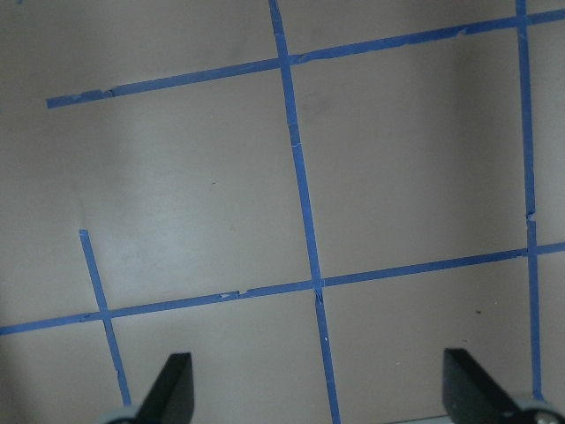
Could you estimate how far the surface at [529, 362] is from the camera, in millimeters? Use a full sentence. From the lens, the surface at [529, 362] is about 478 mm away.
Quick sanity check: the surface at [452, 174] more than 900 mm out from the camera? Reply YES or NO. NO
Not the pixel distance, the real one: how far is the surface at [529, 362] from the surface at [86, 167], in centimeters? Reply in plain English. Straight-line distance, the surface at [529, 362] to the surface at [86, 167]: 54.8 cm.
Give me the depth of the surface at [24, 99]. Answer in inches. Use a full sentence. Measured from the camera, the surface at [24, 99] is 16.8 in away.
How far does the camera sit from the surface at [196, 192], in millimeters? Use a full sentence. The surface at [196, 192] lies at roughly 444 mm from the camera.
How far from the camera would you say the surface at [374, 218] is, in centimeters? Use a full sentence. The z-distance from the camera to the surface at [374, 218] is 44.7 cm.
